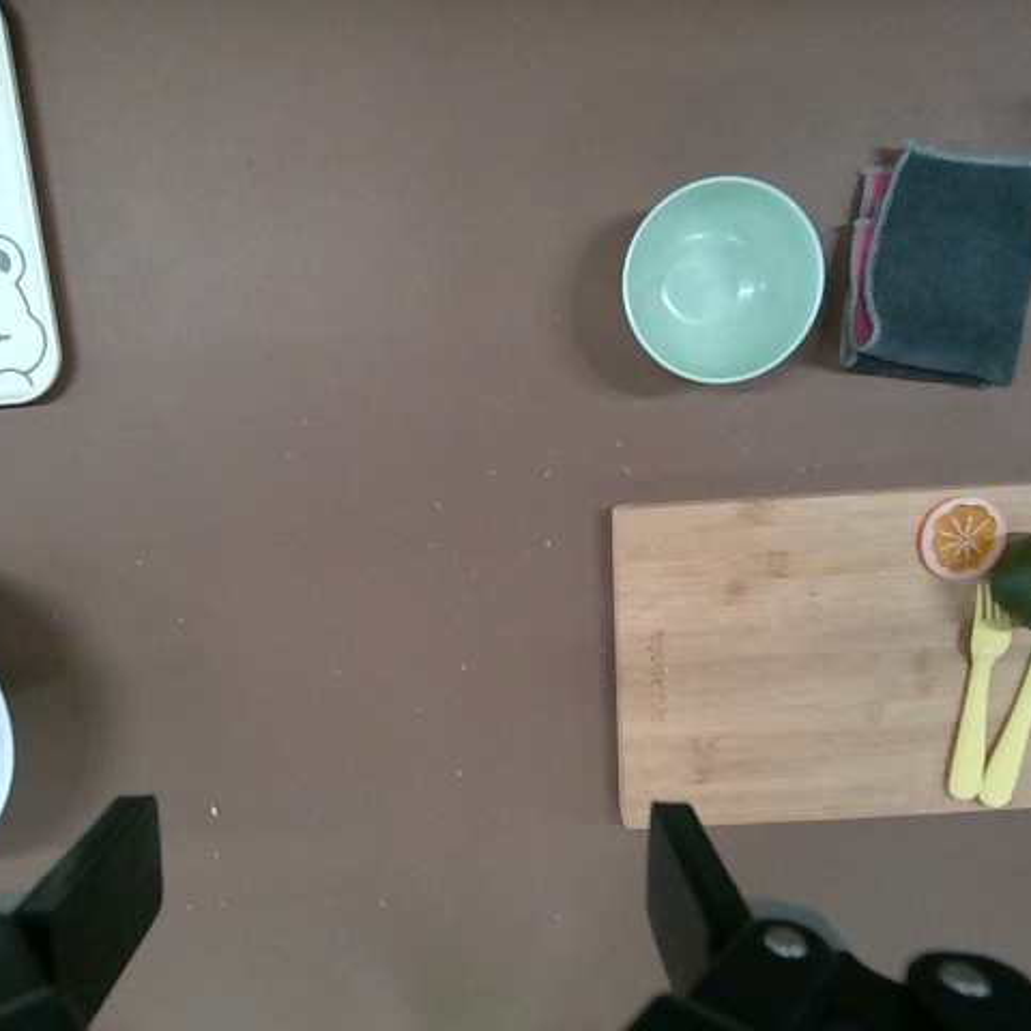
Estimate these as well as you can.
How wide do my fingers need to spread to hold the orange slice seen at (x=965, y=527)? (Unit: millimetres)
Something like 56 millimetres.
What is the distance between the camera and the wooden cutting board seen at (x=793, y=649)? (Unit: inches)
22.6 inches or so.
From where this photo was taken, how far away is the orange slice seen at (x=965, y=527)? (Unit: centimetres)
It's about 55.2 centimetres away.
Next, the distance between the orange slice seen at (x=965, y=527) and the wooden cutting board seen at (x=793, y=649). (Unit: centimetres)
It's about 13.9 centimetres.
